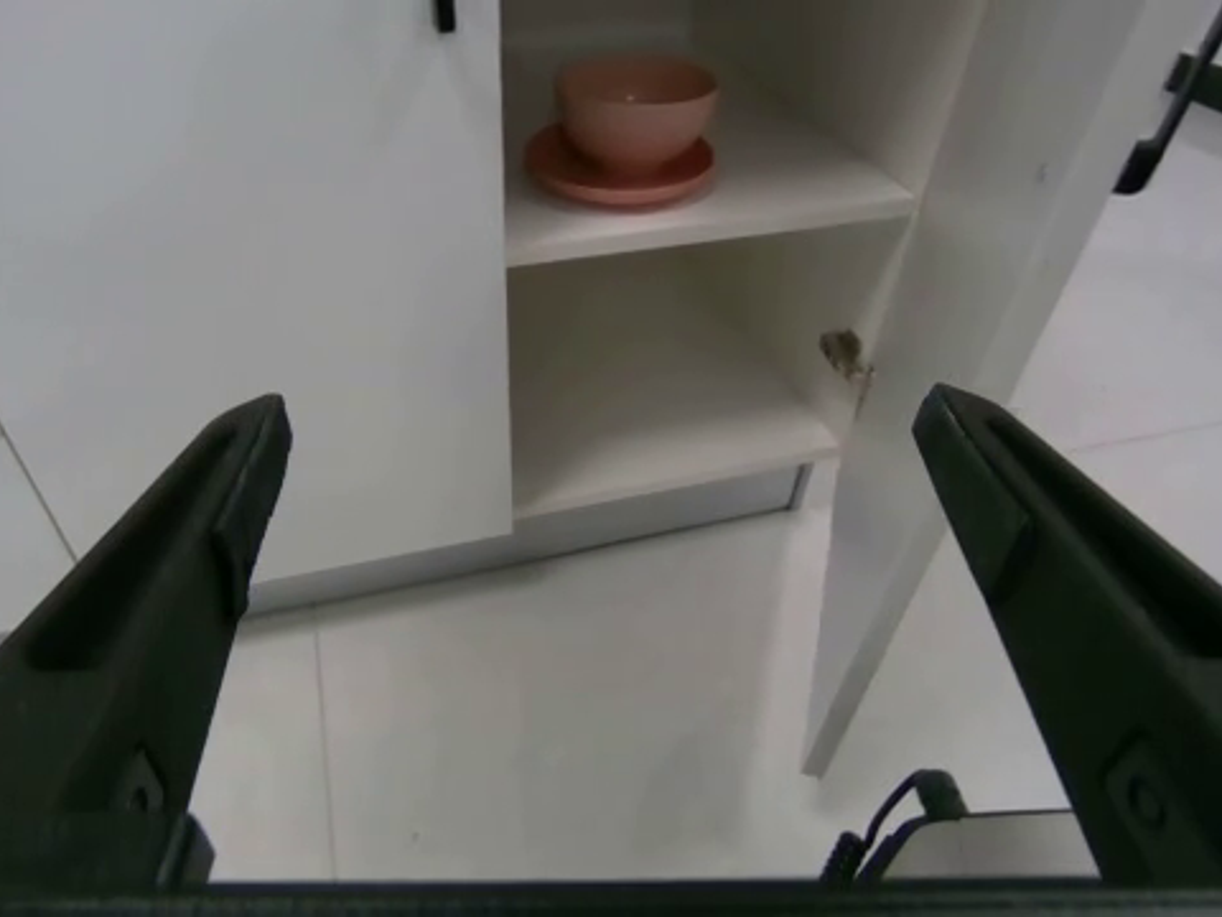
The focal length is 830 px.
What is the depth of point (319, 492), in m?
0.724
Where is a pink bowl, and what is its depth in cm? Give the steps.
Location: (617, 126)
Opposite edges: (563, 115), (711, 115)
Size in pixels = 711 - 563 = 148 px
Real size ≈ 12.3 cm
Distance = focal length · real size / size in pixels = 830 · 12.3 / 148 = 69.0 cm
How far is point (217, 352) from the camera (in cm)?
61.3
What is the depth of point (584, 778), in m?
0.750
